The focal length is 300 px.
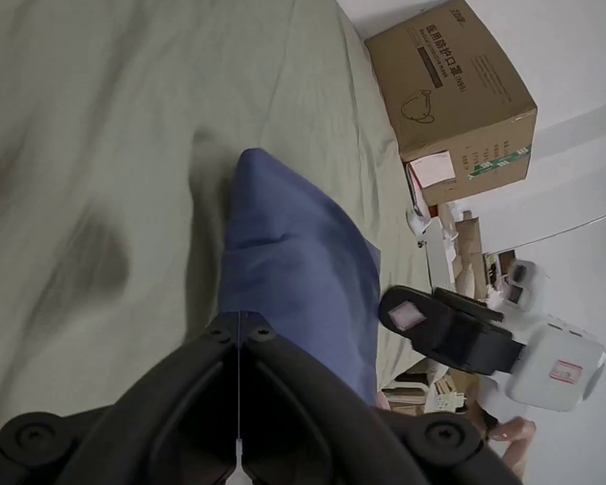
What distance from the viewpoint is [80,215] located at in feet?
0.374

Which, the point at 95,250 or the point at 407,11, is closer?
the point at 95,250

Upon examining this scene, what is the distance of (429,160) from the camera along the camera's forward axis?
935 millimetres

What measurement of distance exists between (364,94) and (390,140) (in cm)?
17.4

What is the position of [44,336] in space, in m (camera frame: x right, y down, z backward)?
(-0.107, 0.047, -0.092)

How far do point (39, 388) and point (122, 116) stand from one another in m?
0.151

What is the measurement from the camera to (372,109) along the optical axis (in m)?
0.699

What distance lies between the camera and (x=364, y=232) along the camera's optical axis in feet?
1.414

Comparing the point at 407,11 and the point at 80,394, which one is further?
the point at 407,11

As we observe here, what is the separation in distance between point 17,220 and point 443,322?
0.877 feet

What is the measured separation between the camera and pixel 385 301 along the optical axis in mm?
229

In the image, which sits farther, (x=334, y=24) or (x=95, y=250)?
(x=334, y=24)

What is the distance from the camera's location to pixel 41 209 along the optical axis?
0.097 meters

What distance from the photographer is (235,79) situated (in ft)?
0.775

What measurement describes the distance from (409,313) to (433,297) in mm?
22

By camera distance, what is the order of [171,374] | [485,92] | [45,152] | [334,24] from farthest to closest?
[485,92], [334,24], [45,152], [171,374]

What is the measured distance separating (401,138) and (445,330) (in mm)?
840

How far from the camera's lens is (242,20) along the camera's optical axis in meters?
0.268

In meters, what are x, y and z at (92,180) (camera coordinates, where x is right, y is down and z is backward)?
(-0.104, -0.028, -0.120)

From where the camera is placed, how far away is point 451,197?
1227mm

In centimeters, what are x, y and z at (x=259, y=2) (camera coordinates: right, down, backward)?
(-4.4, -32.9, -31.7)

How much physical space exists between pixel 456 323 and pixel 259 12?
0.407 m

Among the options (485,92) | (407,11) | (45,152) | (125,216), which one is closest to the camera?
(45,152)
